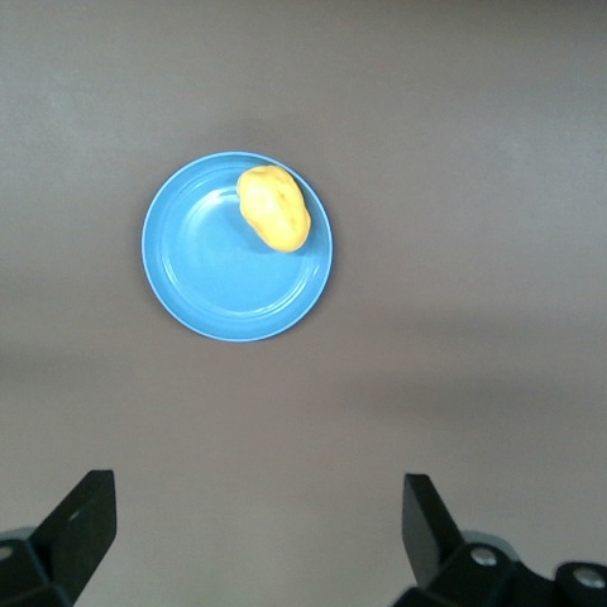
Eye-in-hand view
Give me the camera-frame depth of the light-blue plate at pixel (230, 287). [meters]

0.537

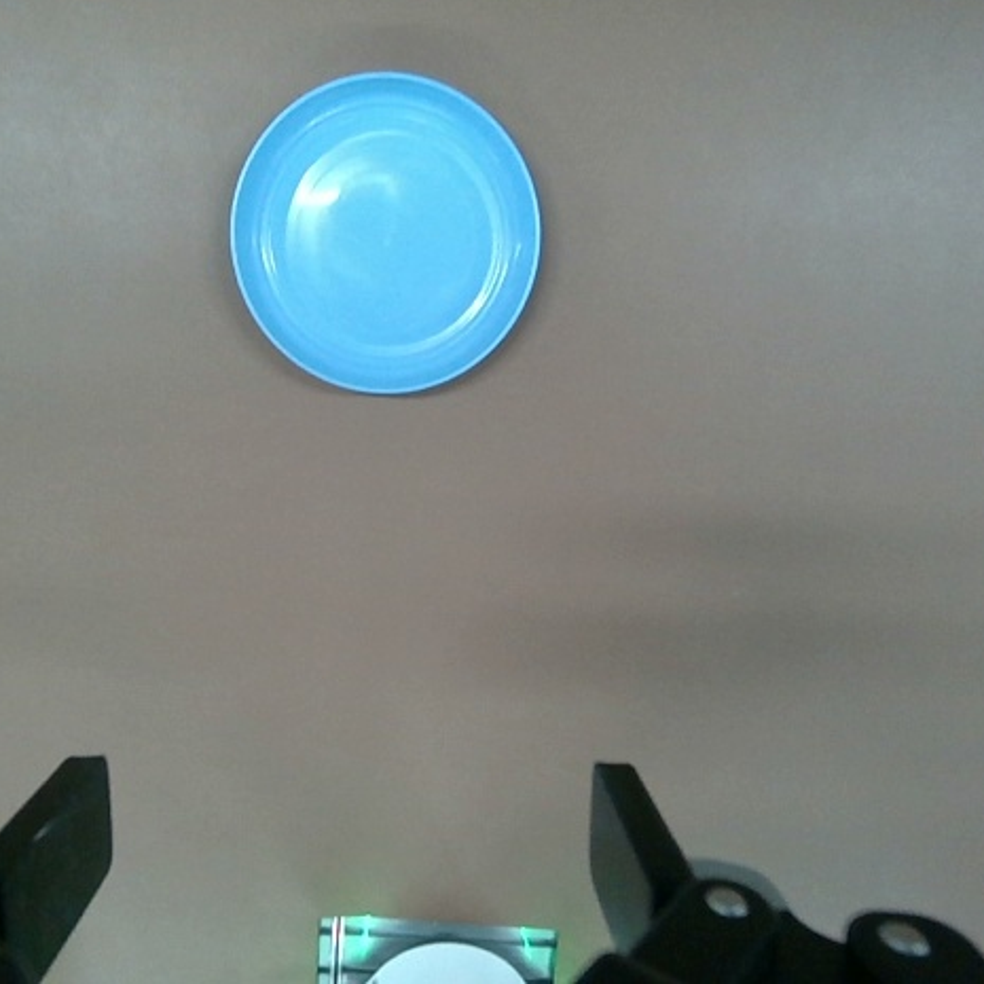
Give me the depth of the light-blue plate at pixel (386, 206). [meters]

0.536

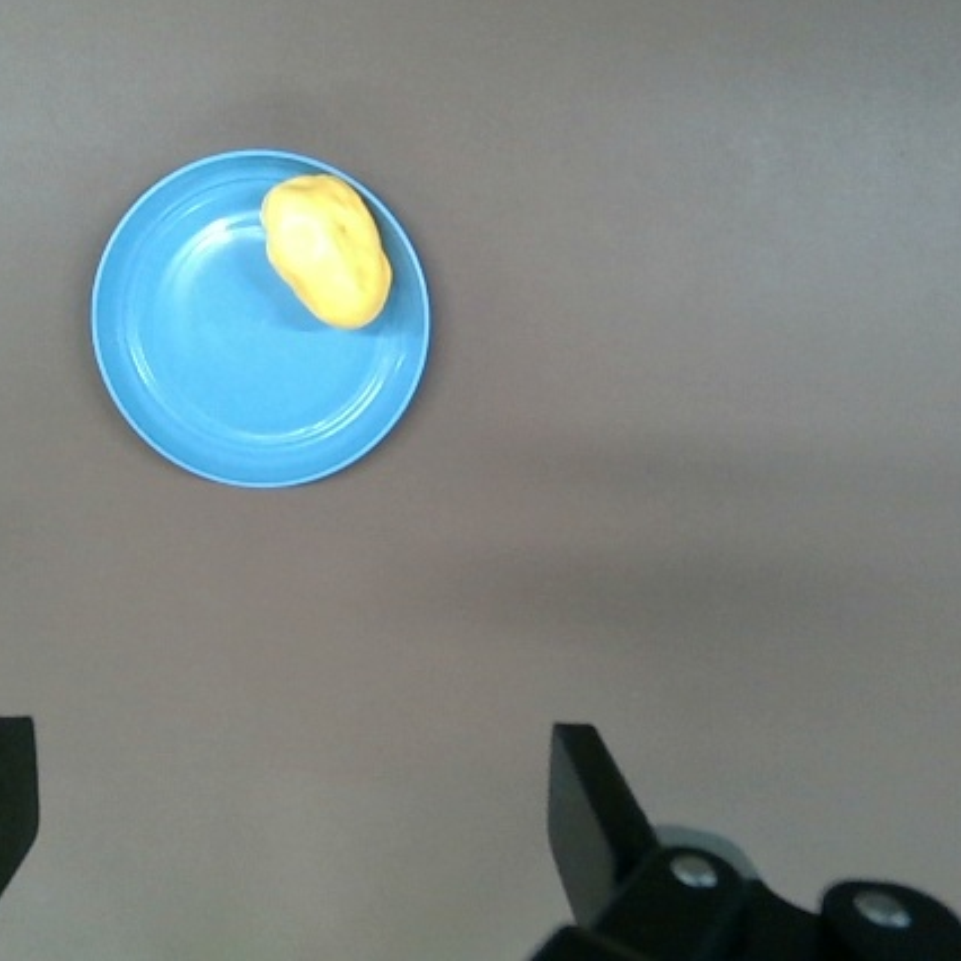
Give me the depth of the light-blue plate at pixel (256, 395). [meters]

0.540

